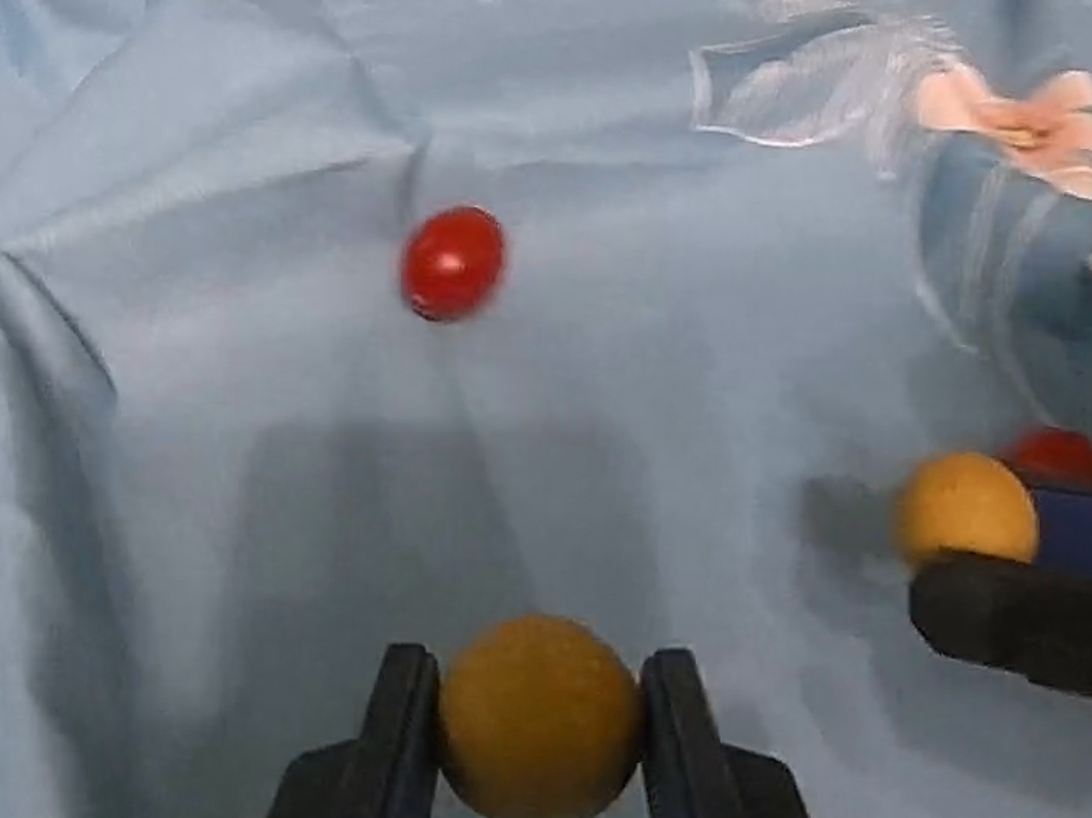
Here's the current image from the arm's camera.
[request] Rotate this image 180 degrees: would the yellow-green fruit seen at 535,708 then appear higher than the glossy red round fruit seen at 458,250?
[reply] yes
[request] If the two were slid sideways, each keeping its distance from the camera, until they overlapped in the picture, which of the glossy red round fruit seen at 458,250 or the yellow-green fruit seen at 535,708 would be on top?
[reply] the yellow-green fruit
